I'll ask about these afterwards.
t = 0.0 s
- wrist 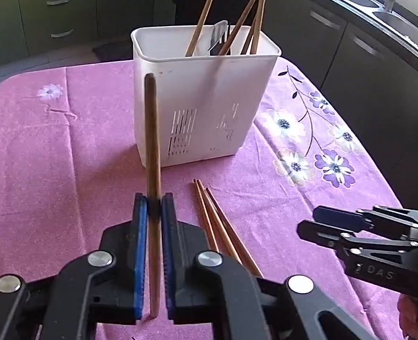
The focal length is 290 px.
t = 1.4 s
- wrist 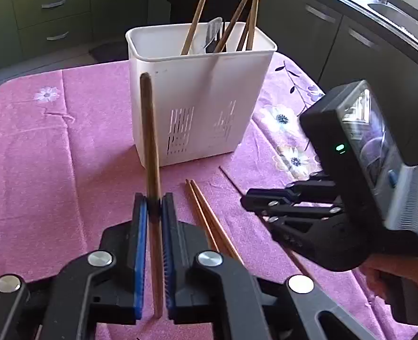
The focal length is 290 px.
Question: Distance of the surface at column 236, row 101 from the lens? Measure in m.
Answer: Estimated at 0.306 meters.

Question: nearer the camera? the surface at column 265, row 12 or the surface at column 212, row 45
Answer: The nearer one is the surface at column 212, row 45.

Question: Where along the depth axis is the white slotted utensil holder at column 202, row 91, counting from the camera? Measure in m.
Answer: The white slotted utensil holder at column 202, row 91 sits about 0.275 meters away.

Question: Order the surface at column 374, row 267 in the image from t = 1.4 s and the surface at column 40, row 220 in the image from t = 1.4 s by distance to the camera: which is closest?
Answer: The surface at column 374, row 267 in the image from t = 1.4 s is nearer.

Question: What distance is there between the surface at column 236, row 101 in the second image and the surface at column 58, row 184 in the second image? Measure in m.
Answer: About 0.227 meters apart.

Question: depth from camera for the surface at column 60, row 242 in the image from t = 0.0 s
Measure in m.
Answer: Approximately 0.269 meters.

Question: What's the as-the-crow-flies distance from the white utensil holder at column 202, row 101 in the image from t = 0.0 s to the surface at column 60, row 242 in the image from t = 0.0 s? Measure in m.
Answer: About 0.207 meters, straight-line.

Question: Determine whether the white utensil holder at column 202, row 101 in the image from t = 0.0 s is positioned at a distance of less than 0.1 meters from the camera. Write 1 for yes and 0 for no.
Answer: 0

